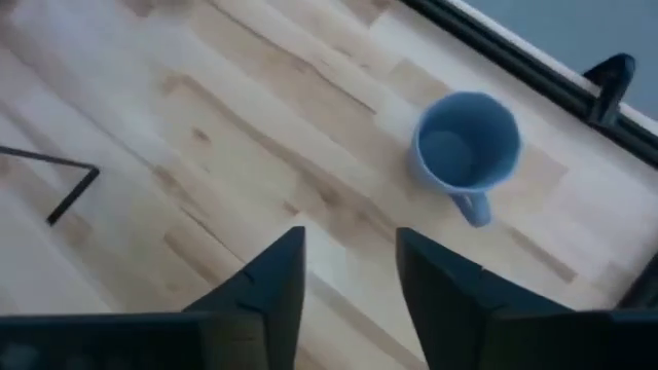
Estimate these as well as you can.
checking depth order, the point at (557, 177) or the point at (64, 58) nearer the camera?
The point at (557, 177).

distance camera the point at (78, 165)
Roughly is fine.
42 cm.

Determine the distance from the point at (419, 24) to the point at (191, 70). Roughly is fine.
29 cm.

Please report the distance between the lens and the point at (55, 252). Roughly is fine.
41 cm.

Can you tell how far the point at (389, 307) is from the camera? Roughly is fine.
37 cm.

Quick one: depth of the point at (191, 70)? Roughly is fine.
42 cm.

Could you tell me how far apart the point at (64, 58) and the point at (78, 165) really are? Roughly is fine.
15 cm.

